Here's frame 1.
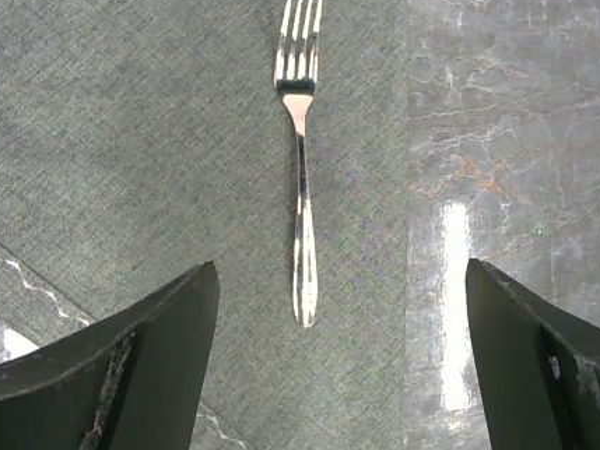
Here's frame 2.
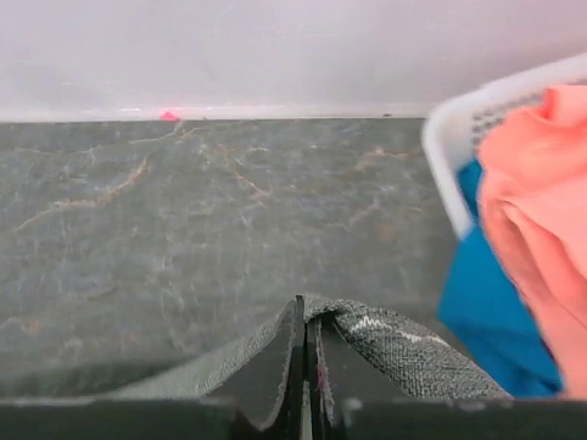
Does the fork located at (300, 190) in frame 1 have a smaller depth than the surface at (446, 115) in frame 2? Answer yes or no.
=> yes
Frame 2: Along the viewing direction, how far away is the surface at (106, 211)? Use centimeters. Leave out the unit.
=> 56.0
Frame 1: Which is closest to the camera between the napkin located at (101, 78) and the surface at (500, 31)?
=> napkin located at (101, 78)
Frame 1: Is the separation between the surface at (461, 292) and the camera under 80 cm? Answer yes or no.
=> yes
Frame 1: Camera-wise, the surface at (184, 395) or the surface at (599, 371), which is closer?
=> surface at (599, 371)
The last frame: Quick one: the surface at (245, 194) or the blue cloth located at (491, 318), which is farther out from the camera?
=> surface at (245, 194)
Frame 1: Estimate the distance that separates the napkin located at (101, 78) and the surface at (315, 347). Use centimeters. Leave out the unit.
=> 19.8
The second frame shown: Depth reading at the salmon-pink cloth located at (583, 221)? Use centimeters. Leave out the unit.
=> 33.5
